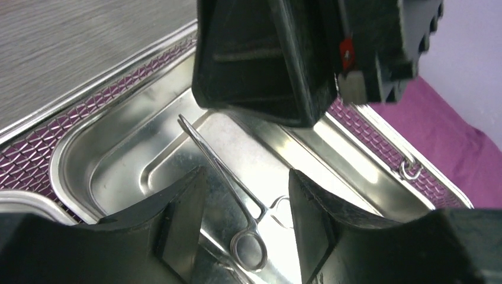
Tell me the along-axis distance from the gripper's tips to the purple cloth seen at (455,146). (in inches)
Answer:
4.9 inches
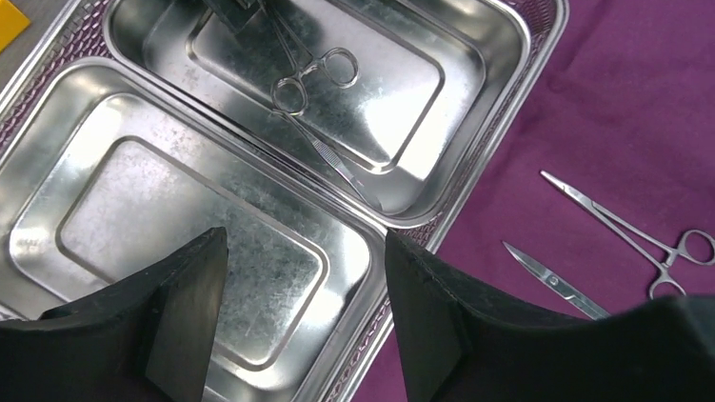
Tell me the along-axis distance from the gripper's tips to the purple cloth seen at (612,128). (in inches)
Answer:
5.8 inches
